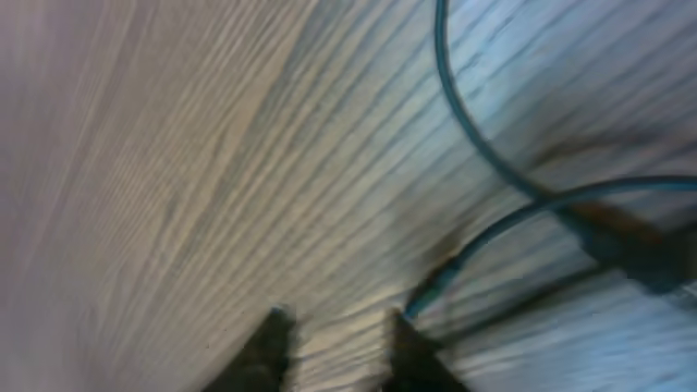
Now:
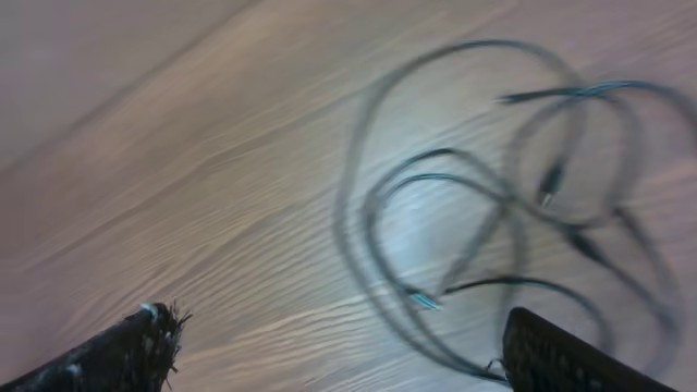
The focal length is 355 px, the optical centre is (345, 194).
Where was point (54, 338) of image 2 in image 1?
[92, 351]
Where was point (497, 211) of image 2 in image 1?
out of view
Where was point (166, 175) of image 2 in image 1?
[113, 21]
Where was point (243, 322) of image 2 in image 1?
[354, 274]
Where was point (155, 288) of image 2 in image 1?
[174, 246]
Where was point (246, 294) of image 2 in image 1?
[342, 207]
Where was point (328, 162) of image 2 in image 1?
out of view
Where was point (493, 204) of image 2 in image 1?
out of view
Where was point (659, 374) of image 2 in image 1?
out of view
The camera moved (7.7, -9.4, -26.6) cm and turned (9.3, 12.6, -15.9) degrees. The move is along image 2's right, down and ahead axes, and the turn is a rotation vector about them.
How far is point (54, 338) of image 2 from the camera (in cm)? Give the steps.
Match in image 1: (92, 351)
Lens distortion: small
With the camera's turn undone = (92, 351) rotated by (-9.3, -12.6, 15.9) degrees = (-141, 358)
Shift in x = -141 - 54 = -195 px
Pixels from centre = -141 - 345 = -486 px
Depth = (focal length · move right - pixels from centre · move ahead) / shift = (355 · 7.7 - (-486) · (-26.6)) / (-195) = (2733.5 - 12927.6) / (-195) = -10194.1 / (-195) = 52.3 cm
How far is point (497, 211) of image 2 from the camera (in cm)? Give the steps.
Match in image 1: out of view, so can't triangulate
Depth ≈ 35.2 cm
